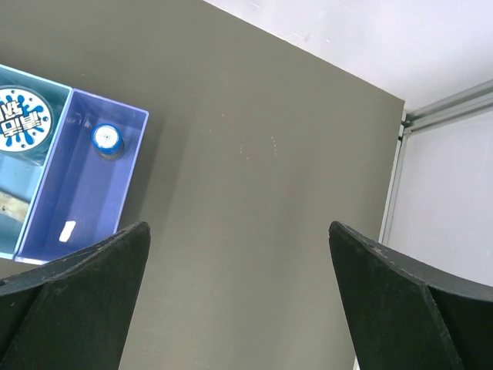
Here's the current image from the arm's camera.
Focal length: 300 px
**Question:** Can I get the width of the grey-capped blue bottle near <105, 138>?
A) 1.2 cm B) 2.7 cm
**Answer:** B) 2.7 cm

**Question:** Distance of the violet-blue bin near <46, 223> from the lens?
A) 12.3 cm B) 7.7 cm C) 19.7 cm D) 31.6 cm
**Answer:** D) 31.6 cm

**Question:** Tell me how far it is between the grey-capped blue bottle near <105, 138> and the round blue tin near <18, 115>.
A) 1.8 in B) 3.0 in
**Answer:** B) 3.0 in

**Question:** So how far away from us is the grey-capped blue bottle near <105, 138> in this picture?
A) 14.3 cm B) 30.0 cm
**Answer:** B) 30.0 cm

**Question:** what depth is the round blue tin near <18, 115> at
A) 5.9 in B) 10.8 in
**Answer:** B) 10.8 in

